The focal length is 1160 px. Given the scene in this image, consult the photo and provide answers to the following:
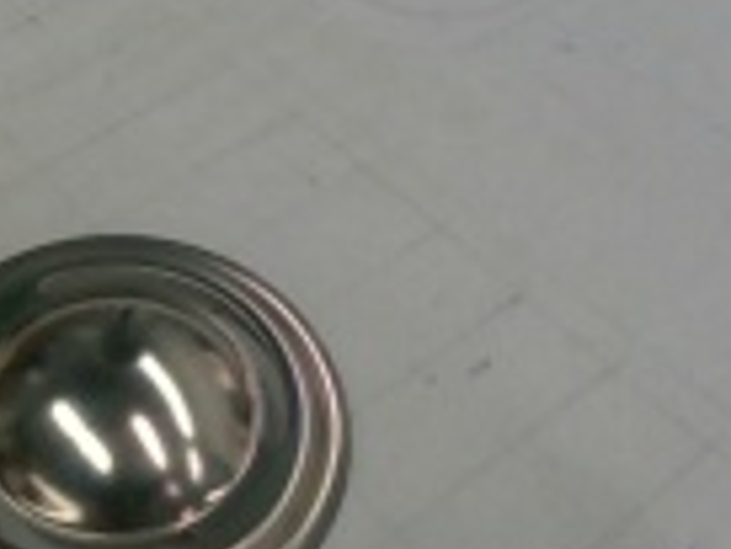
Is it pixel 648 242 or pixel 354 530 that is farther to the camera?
pixel 648 242

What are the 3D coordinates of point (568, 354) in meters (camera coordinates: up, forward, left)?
(-0.013, 0.199, -0.032)

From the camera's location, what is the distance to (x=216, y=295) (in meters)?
0.195

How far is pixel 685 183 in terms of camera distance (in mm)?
227

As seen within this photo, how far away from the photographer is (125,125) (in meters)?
0.224

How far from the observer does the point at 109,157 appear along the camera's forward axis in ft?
0.717

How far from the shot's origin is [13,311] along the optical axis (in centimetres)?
18.4

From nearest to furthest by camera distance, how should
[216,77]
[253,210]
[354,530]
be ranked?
[354,530] < [253,210] < [216,77]

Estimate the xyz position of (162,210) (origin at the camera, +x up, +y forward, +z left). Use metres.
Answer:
(0.012, 0.211, 0.038)

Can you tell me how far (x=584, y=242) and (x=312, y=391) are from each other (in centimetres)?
6.0

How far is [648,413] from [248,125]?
0.298 feet

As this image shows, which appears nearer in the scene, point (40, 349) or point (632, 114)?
point (40, 349)

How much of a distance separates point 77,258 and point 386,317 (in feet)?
0.176

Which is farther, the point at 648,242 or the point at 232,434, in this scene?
the point at 648,242

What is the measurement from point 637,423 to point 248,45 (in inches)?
4.34

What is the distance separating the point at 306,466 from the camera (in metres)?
0.178

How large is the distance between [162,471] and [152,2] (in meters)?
0.120

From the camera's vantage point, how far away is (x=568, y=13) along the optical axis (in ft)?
0.841

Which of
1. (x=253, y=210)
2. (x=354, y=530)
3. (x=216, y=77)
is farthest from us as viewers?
(x=216, y=77)

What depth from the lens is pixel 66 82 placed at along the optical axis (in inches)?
9.11

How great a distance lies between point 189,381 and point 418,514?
41mm

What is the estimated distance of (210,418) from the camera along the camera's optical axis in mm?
179

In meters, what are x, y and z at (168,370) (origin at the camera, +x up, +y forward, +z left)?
(-0.015, 0.183, 0.032)
